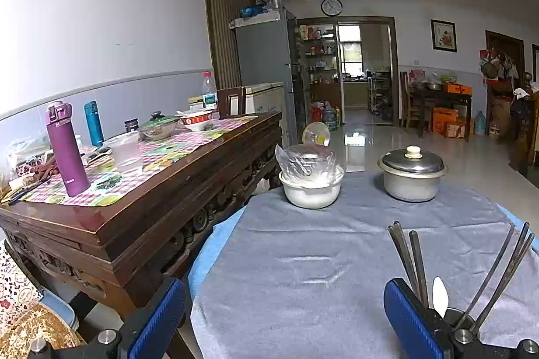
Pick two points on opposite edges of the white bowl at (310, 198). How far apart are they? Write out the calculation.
Physical span ≈ 15.5 cm
Edge pixels: (284, 191), (340, 189)
Apparent span = √((340 - 284)² + (191 - 189)²) = 56 px
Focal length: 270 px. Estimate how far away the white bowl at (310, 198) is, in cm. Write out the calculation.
Depth = focal length × physical span / apparent span = 270 × 15.5 / 56 = 74.7 cm
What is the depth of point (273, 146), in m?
1.116
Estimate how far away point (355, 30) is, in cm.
404.1
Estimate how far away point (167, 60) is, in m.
1.775
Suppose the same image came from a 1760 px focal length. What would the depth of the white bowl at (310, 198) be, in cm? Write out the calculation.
Depth = focal length × physical span / apparent span = 1760 × 15.5 / 56 = 487.1 cm
